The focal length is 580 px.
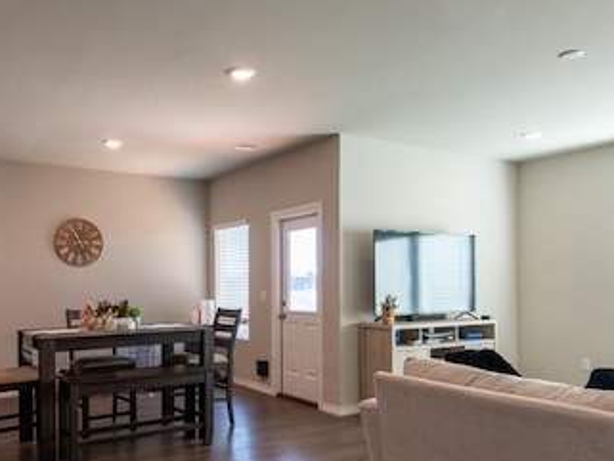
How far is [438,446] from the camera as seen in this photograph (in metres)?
2.76

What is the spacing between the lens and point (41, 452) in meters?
3.86

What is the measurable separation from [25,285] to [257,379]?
2.91m

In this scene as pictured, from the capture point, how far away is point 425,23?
10.8ft

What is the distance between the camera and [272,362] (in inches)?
253

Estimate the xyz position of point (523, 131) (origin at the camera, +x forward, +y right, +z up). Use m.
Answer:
(5.78, 2.05, 0.93)

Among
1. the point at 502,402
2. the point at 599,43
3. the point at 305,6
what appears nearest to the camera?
the point at 502,402

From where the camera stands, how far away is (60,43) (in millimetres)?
3336

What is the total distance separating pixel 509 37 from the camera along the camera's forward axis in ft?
11.5

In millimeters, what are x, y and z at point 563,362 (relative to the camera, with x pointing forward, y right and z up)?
(6747, 2918, -1534)

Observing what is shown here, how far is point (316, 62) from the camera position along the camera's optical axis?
12.4 feet

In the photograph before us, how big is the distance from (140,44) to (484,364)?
2.67 metres

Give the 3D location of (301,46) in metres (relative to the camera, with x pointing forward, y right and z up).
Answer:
(3.54, -0.05, 1.09)

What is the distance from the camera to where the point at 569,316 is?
6.72m

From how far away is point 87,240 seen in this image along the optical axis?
22.4 ft

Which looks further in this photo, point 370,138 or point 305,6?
point 370,138

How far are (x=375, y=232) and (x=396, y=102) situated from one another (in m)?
1.39

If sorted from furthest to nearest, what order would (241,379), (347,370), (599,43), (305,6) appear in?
(241,379) → (347,370) → (599,43) → (305,6)

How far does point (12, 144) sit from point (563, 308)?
627cm

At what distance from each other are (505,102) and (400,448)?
9.93 ft

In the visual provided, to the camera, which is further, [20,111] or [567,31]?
[20,111]

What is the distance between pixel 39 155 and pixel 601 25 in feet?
17.7

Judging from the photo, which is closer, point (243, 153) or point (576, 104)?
point (576, 104)
